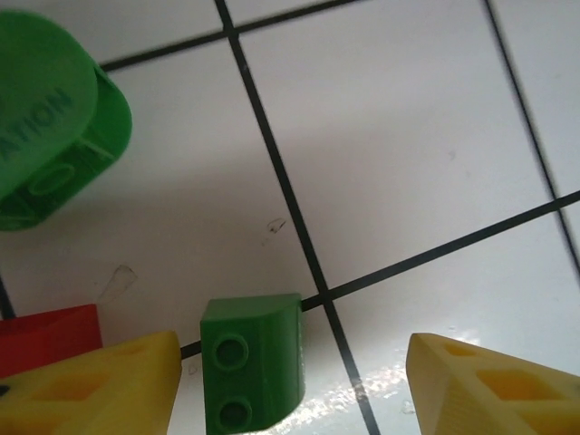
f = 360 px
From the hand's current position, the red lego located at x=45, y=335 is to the left.
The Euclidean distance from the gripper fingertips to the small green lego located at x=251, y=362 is 0.5 inches.
